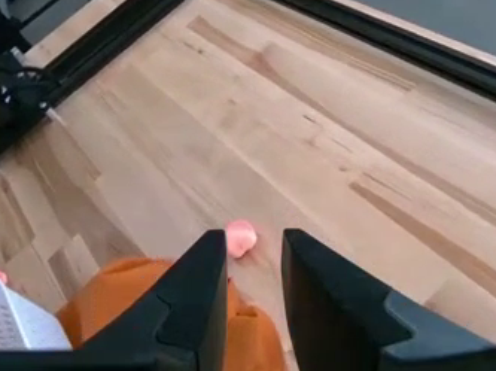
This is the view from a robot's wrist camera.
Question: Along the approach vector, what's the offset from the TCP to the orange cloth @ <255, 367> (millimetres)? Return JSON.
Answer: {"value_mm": 188}

